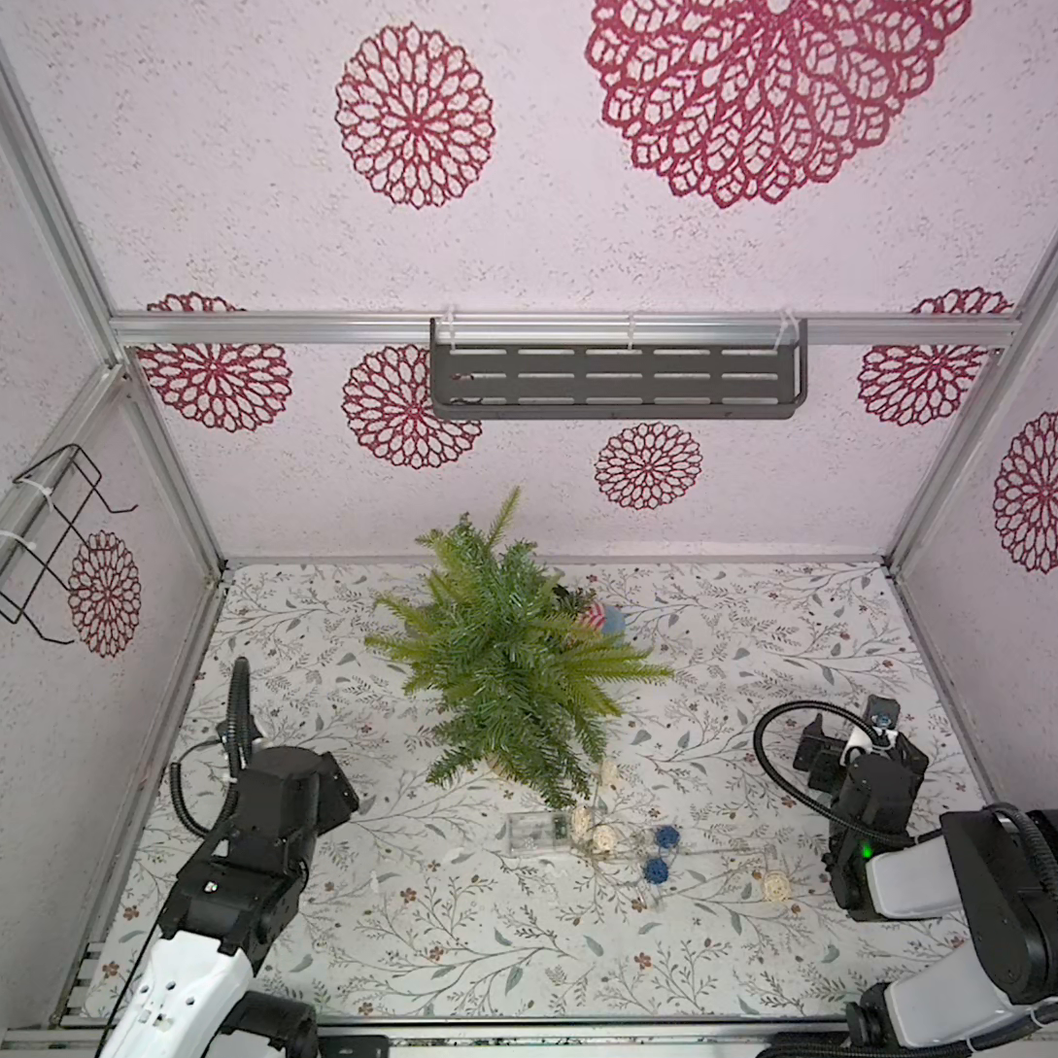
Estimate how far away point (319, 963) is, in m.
0.83
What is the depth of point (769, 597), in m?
1.19
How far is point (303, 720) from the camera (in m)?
1.04
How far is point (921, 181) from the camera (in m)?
0.83
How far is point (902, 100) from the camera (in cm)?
77.3
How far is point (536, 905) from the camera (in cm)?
87.3
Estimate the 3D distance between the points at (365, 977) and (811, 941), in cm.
51.8
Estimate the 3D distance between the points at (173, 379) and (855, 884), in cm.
106.4
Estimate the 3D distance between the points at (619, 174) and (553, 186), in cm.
7.6
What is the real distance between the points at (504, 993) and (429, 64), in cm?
99.3
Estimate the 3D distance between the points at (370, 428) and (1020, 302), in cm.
89.6
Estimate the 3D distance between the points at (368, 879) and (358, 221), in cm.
79.4
